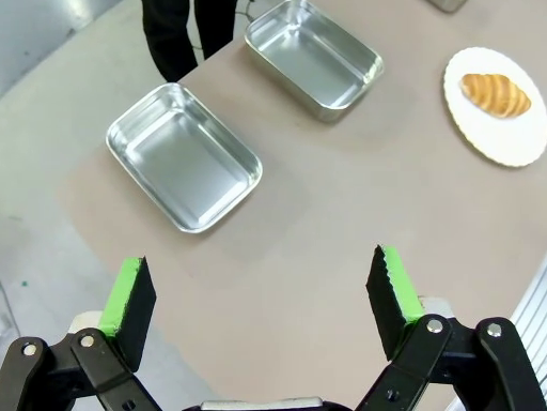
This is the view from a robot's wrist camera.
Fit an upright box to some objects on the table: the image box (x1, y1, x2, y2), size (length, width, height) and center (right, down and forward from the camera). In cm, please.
rectangular metal tray: [106, 83, 262, 233]; [18.0, 13.2, 4.6]; [-11.8, -6.3, 48.8] cm

